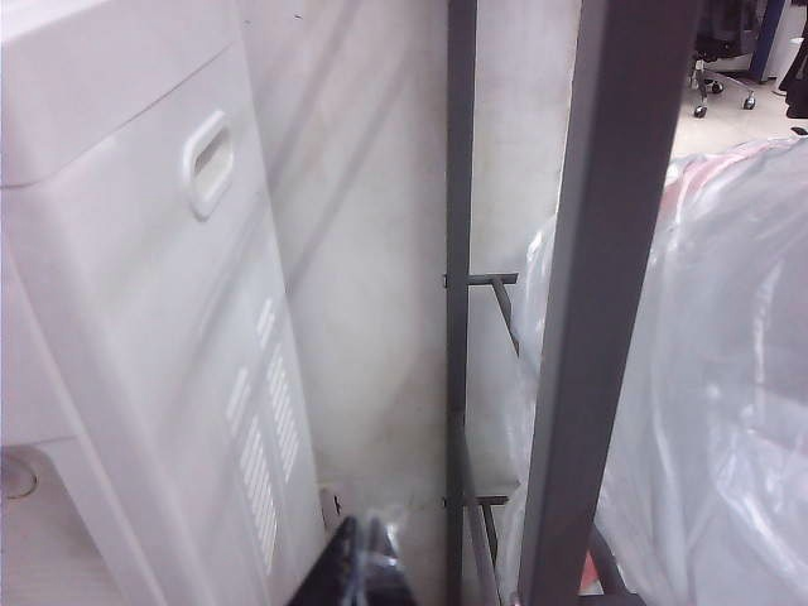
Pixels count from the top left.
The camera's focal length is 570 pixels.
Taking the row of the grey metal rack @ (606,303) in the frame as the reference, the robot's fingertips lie below it.
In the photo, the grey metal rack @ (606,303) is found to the right of the gripper.
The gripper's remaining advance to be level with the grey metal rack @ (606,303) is 5.7 centimeters.
